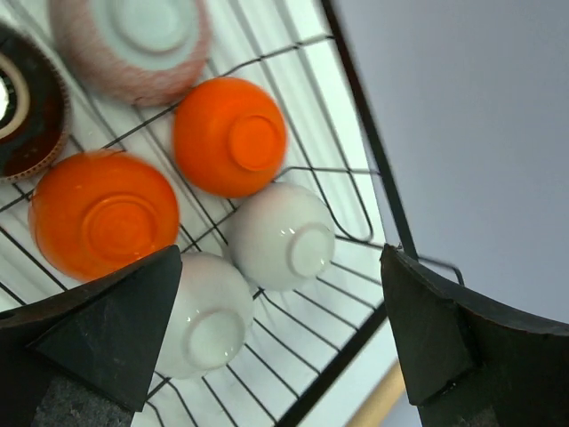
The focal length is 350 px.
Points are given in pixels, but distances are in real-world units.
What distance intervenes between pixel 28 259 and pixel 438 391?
1.037 ft

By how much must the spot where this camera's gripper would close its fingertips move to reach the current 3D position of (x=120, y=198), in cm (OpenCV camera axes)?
(-11.3, -2.7, 9.2)

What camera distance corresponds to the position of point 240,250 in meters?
0.340

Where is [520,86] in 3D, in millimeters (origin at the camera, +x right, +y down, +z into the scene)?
(193, -105, 292)

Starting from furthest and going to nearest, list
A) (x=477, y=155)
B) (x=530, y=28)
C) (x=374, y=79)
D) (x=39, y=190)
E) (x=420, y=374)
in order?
1. (x=374, y=79)
2. (x=477, y=155)
3. (x=530, y=28)
4. (x=39, y=190)
5. (x=420, y=374)

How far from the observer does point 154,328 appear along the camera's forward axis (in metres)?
0.122

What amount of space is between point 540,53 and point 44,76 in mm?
353

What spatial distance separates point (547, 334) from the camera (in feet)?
0.187

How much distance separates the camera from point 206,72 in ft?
1.084

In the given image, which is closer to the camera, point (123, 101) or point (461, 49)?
point (123, 101)

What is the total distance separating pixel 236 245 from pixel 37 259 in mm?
166

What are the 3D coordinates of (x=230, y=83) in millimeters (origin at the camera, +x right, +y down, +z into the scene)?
(-53, -112, 303)

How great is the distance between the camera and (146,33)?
0.756ft

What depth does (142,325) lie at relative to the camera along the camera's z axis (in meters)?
0.113

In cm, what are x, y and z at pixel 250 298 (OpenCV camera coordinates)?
(-3.9, 8.2, 33.1)

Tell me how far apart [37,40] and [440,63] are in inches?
13.45

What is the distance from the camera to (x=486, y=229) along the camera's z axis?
0.389 meters

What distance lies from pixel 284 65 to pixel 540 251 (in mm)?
330

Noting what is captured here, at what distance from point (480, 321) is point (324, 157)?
0.373m

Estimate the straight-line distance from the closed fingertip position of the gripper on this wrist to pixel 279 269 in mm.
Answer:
187

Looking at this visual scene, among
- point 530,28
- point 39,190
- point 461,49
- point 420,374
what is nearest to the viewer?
point 420,374

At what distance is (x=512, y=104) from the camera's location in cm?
30.3

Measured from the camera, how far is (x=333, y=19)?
0.756 ft

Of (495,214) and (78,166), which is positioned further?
(495,214)

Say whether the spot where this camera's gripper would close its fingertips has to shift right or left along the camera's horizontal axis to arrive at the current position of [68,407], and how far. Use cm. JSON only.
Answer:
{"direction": "left", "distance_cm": 4.5}

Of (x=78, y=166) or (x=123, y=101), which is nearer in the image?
(x=78, y=166)

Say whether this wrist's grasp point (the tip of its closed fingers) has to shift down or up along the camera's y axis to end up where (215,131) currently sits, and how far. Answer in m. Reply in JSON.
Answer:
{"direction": "up", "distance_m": 0.083}
